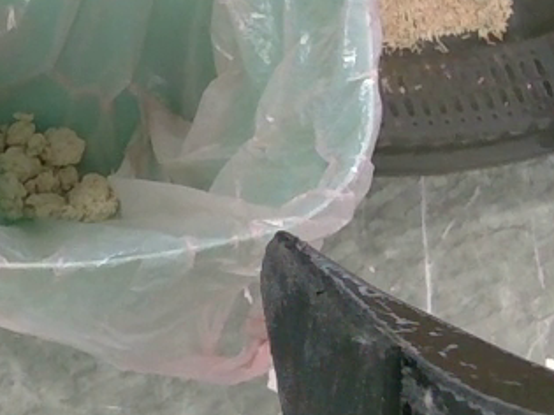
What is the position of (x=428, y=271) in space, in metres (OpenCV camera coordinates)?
(0.095, 0.041, 0.536)

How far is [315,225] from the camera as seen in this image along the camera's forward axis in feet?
0.809

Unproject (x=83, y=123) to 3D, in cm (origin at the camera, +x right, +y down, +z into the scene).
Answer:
(-12.3, -5.3, 47.1)

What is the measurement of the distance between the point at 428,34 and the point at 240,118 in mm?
261

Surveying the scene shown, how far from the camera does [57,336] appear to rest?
0.243 m

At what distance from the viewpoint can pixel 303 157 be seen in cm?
28.3

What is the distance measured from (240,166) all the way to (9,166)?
0.205 meters

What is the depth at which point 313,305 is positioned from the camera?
0.391ft

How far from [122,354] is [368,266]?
287 mm

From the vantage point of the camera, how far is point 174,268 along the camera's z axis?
0.234 m

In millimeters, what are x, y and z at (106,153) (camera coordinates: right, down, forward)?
(-109, -34, 478)

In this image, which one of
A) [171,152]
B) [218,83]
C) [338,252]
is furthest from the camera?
[338,252]

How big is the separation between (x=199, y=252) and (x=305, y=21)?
4.35 inches

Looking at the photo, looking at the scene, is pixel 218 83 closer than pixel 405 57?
Yes

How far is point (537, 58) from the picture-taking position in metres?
0.512

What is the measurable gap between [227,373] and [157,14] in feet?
0.625

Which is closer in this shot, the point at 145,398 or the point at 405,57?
the point at 145,398

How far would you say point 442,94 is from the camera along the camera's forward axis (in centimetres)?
48.5

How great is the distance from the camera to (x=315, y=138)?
0.275m

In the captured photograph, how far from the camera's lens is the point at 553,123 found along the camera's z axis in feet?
1.641

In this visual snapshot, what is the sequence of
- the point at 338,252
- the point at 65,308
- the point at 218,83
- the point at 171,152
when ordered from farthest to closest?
the point at 338,252
the point at 171,152
the point at 218,83
the point at 65,308

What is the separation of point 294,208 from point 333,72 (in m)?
0.054

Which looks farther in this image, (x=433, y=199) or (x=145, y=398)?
(x=433, y=199)
